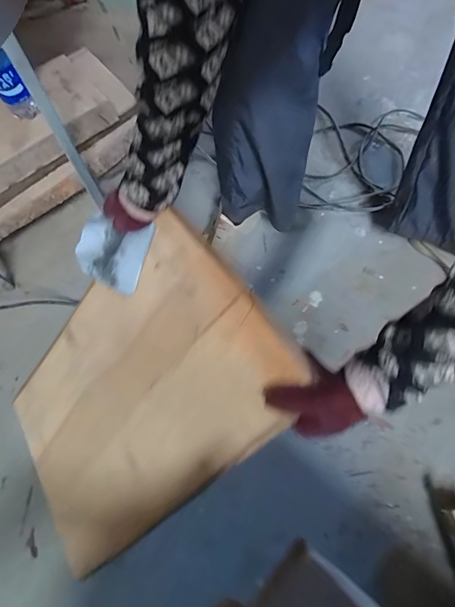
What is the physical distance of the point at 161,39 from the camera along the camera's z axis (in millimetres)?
337

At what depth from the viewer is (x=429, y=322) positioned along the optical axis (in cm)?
32.1

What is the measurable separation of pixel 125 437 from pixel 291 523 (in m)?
0.367

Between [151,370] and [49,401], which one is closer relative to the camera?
[151,370]

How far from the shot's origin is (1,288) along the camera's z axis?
2.803 ft

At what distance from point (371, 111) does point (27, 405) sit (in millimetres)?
1142

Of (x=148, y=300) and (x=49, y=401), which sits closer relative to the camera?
(x=148, y=300)

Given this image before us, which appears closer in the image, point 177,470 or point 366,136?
point 177,470

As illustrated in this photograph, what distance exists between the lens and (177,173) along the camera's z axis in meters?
0.453

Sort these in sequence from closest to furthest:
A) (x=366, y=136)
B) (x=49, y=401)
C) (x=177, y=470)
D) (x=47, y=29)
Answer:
(x=177, y=470) < (x=49, y=401) < (x=366, y=136) < (x=47, y=29)

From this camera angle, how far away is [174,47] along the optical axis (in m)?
0.340

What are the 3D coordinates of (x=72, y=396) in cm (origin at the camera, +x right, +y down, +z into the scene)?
(-26.6, 15.9, 60.8)

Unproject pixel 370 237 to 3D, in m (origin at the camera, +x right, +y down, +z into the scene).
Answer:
(0.350, -0.161, 0.877)

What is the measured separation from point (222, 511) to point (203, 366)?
15.04 inches

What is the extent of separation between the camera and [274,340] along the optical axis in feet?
1.373

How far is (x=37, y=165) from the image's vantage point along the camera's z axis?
0.739 m

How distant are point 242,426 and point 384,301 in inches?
21.20

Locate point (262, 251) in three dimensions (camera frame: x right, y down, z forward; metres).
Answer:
(0.086, -0.127, 0.874)

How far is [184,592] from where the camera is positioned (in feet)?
2.018

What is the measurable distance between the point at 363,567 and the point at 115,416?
0.509 metres

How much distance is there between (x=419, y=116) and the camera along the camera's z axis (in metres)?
0.975

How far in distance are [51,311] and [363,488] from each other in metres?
0.765

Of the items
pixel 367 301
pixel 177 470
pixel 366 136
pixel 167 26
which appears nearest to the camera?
pixel 167 26
